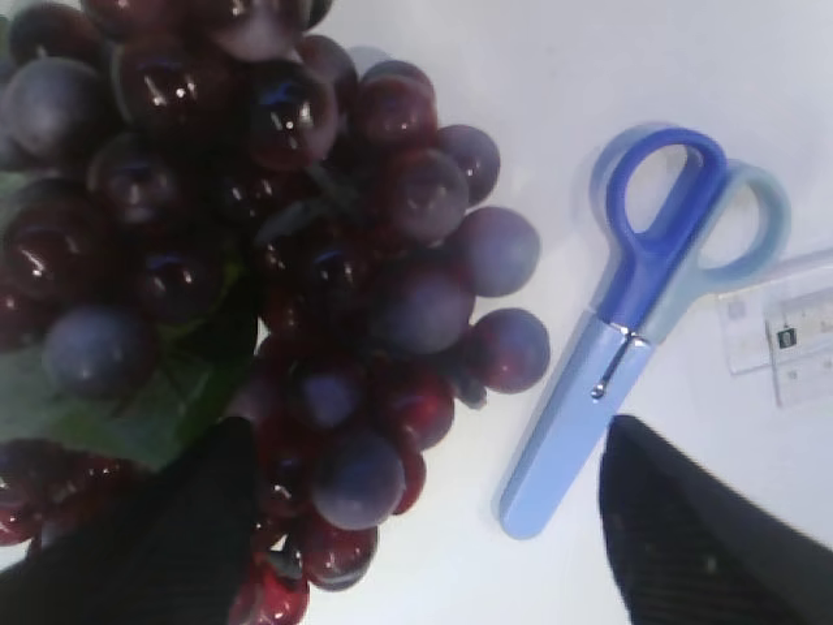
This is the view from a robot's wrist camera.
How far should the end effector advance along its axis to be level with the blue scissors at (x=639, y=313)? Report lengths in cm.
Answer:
6.0 cm
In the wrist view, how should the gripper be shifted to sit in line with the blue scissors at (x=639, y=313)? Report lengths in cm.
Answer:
5.8 cm to the right, 0.5 cm up
